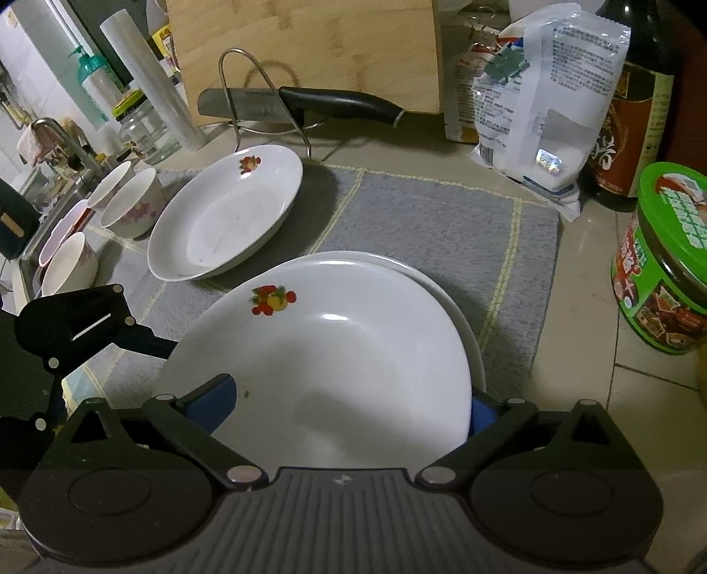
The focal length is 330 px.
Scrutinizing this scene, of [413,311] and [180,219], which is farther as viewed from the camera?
[180,219]

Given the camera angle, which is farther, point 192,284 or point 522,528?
point 192,284

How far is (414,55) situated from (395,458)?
0.912 ft

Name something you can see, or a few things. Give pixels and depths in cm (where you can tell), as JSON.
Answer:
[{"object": "wooden board", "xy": [305, 49], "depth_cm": 24.5}, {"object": "green-lidded jar", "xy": [663, 256]}, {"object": "knife", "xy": [305, 104], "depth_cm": 26.9}, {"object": "counter", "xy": [588, 265], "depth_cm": 17.9}, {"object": "white deep plate", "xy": [336, 358], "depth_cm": 17.0}, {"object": "grey mat", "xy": [442, 221], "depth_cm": 23.4}]

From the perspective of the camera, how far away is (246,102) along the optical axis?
31.2 cm

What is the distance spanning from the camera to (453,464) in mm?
60

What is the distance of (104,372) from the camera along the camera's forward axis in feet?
0.89

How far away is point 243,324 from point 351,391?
7.6 centimetres

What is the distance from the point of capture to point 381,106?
234 mm

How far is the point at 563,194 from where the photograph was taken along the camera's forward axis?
7.71 inches

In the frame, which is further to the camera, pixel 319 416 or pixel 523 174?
pixel 523 174

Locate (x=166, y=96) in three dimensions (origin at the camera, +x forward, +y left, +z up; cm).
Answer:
(38.5, 27.5, 32.0)

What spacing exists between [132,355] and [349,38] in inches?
13.92

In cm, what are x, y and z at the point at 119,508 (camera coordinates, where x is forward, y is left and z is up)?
(3.9, 3.9, -3.6)

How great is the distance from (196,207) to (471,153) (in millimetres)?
297

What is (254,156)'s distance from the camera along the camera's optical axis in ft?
1.08

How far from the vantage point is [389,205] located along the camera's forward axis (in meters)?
0.26

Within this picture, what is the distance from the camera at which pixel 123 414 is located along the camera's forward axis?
2.94 inches
